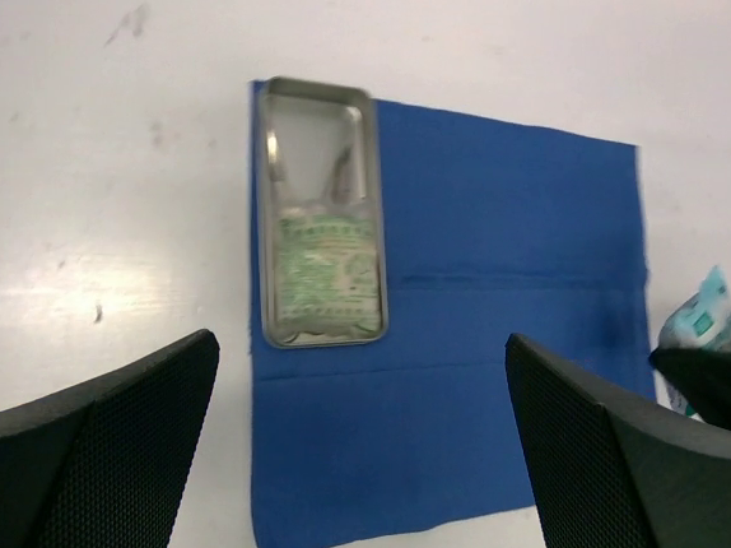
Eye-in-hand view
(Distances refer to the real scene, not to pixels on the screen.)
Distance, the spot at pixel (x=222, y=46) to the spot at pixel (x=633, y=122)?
The spot at pixel (x=633, y=122) lies at a distance from the spot at pixel (x=222, y=46) of about 44.4 cm.
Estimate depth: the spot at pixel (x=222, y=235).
Seen from the camera, the spot at pixel (x=222, y=235) lies at a depth of 37.3 cm.
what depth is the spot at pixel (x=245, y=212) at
The range from the camera to the spot at pixel (x=245, y=212) is 38.2 cm.
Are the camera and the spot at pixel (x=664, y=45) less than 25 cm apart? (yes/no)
no
